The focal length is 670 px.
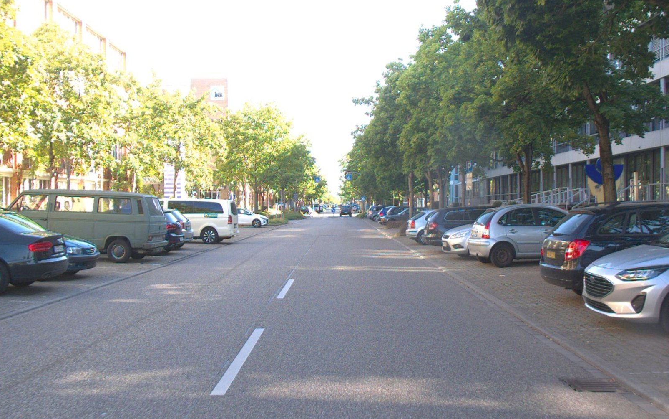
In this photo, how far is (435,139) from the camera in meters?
30.4

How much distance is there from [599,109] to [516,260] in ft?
26.2

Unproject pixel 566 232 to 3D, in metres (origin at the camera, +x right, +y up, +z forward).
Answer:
(3.63, -0.34, 10.38)

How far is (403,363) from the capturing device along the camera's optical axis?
6.68 metres

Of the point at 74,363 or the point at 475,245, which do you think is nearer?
the point at 74,363

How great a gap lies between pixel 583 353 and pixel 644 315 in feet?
3.58

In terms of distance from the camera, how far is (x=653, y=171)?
39.8 m

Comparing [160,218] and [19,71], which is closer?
[160,218]

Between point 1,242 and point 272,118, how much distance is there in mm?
46455

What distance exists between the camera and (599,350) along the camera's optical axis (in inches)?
282

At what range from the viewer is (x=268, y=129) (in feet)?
189

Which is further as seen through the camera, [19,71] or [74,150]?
[74,150]

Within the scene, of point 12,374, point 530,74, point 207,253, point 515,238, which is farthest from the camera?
point 207,253

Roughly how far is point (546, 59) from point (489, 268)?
499 cm

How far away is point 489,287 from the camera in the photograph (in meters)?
12.8

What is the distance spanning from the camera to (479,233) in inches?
685

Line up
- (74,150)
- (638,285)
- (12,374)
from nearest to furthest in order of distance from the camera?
1. (12,374)
2. (638,285)
3. (74,150)

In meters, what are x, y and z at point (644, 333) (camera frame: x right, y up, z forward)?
(3.64, -1.39, 7.80)

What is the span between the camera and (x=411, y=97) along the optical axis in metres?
30.7

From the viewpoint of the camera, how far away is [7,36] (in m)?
20.0

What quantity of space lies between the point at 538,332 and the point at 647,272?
4.99ft

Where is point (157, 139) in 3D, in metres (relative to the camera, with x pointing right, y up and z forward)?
(-11.61, 4.37, 44.63)

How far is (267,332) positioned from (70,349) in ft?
7.33
